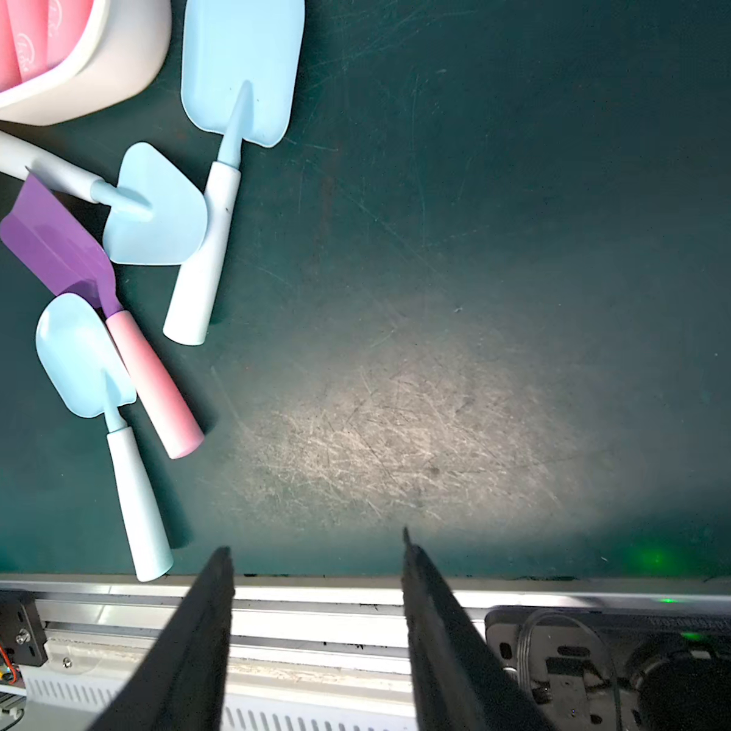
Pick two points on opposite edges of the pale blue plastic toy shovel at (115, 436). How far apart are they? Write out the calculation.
Physical size ≈ 20.2 cm
Edge pixels: (54, 299), (172, 564)
Apparent size = sqrt((172 - 54)^2 + (564 - 299)^2) = 290 px
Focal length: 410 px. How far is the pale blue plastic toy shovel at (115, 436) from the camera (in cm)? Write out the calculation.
Depth = focal length * physical size / apparent size = 410 * 20.2 / 290 = 28.6 cm
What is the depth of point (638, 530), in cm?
21.3
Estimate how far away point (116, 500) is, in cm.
33.4
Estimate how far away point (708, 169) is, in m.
0.179
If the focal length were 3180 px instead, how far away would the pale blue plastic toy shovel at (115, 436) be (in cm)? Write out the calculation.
Depth = focal length * physical size / apparent size = 3180 * 20.2 / 290 = 221.5 cm
